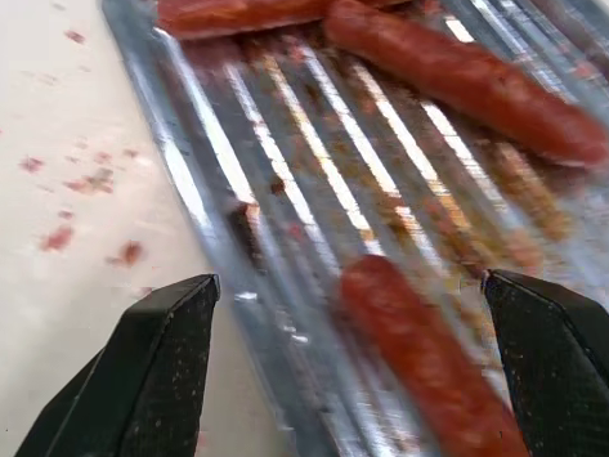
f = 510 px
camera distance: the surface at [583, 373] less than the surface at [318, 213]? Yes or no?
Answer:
yes
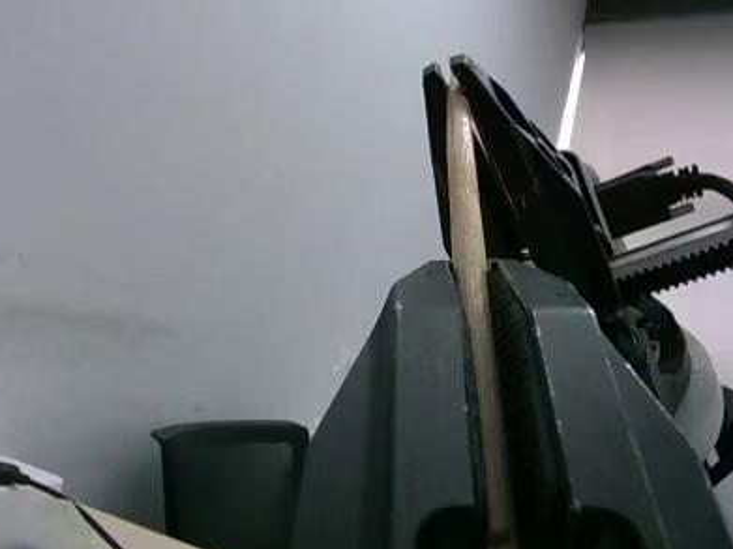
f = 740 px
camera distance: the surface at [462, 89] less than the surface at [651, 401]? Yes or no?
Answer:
no
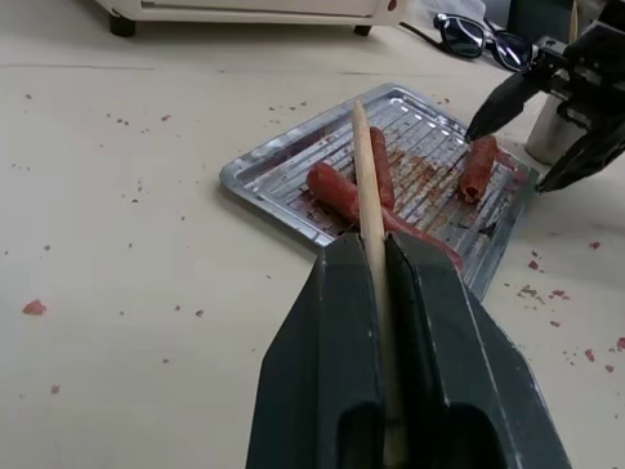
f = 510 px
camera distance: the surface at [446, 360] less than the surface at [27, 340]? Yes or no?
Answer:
yes
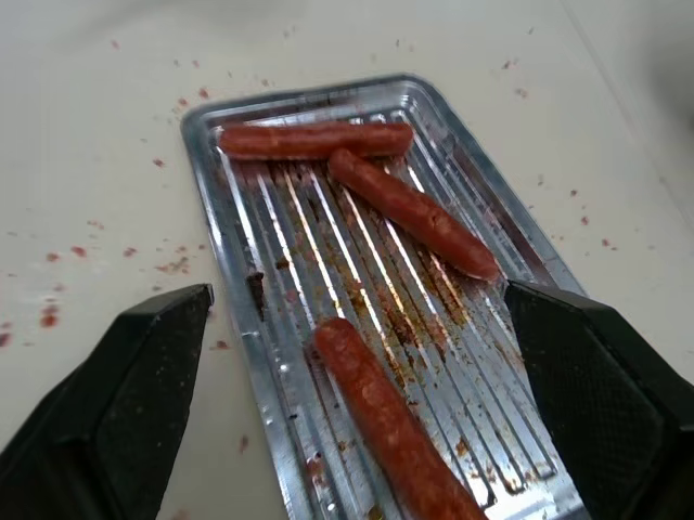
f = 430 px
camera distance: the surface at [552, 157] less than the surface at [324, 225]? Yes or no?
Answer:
no
